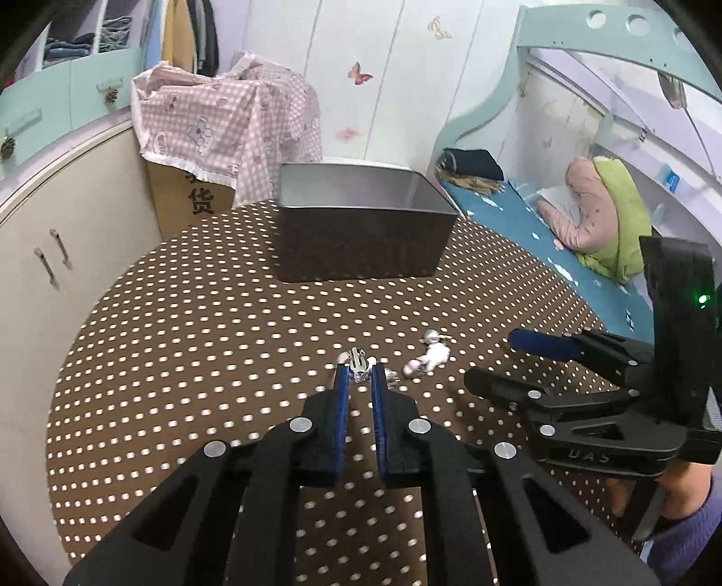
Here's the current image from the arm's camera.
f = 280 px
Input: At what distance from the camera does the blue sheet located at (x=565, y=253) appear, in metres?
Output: Approximately 1.069 metres
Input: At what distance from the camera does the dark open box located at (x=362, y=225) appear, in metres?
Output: Approximately 0.198 metres
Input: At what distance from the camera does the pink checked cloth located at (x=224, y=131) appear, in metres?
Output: Approximately 0.597 metres
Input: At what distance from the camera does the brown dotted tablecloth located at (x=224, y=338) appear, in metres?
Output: Approximately 0.177 metres
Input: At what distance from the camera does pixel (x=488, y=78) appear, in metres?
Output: Approximately 1.059 metres
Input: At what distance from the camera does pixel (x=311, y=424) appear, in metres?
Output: Approximately 0.079 metres
